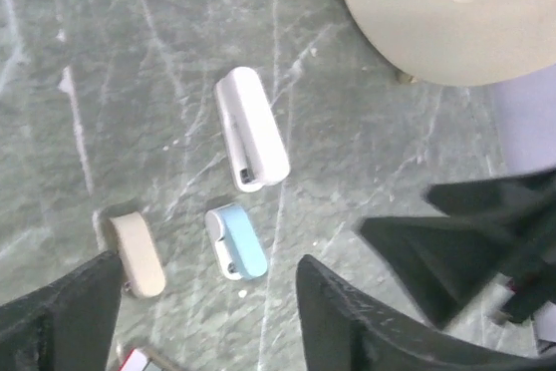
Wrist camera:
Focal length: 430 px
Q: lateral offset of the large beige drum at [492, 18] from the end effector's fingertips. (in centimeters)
right by 24.8 centimeters
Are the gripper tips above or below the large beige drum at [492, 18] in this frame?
below
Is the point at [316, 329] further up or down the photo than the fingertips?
down
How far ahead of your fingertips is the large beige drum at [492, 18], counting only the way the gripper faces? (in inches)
11.9 inches
